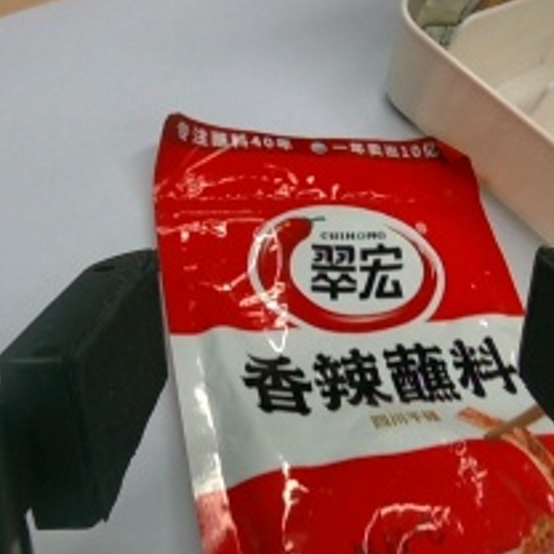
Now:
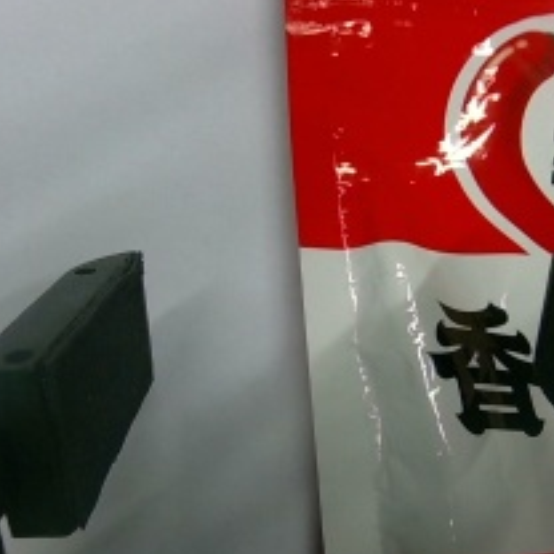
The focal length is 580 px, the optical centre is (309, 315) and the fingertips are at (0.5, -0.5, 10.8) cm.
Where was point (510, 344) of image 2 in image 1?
[291, 373]
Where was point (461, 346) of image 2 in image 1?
[260, 374]
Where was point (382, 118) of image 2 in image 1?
[211, 267]
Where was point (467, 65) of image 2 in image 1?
[257, 237]
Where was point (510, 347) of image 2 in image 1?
[291, 374]
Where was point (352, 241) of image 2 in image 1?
[198, 327]
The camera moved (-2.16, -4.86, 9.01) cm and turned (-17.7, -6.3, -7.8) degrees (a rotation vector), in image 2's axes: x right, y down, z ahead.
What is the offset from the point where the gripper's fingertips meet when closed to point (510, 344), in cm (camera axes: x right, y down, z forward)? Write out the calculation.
Same point in image 1: (291, 373)
Lens distortion: small
Corrected for the turn = (291, 373) rotated by (17.7, 6.3, 7.8) degrees = (360, 194)
Shift in x = 360 − 510 = -150 px
Pixels from centre = 360 − 309 = 51 px
Depth = (focal length × move right − pixels from centre × move ahead) ÷ shift = (580 × (-2.16) − 51 × 9.01) ÷ (-150) = (-1252.8 − 459.51) ÷ (-150) = -1712.31 ÷ (-150) = 11.4 cm
Right of the camera = (x − centre x) × depth ÷ focal length = (510 − 309) × 11.4 ÷ 580 = 4.0 cm
Down from the camera = (y − centre y) × depth ÷ focal length = (344 − 315) × 11.4 ÷ 580 = 0.6 cm
Offset = (right, down, depth) − fingertips = (4.0, 0.6, 11.4) − (0.5, -0.5, 10.8) = (3.5, 1.1, 0.6) cm
Between the fingers? maybe
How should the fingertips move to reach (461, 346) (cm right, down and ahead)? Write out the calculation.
Same point in image 1: (260, 374)
Lens distortion: small
Corrected for the turn = (260, 374) rotated by (17.7, 6.3, 7.8) degrees = (329, 190)
Shift in y = 190 − 346 = -156 px
Pixels from centre = 190 − 315 = -125 px
Depth = (focal length × move down − pixels from centre × move ahead) ÷ shift = (580 × (-4.86) − (-125) × 9.01) ÷ (-156) = (-2818.8 − (-1126.25)) ÷ (-156) = -1692.55 ÷ (-156) = 10.8 cm
Right of the camera = (x − centre x) × depth ÷ focal length = (461 − 309) × 10.8 ÷ 580 = 2.8 cm
Down from the camera = (y − centre y) × depth ÷ focal length = (346 − 315) × 10.8 ÷ 580 = 0.6 cm
Offset = (right, down, depth) − fingertips = (2.8, 0.6, 10.8) − (0.5, -0.5, 10.8) = (2.3, 1.1, 0.0) cm
Between the fingers? maybe
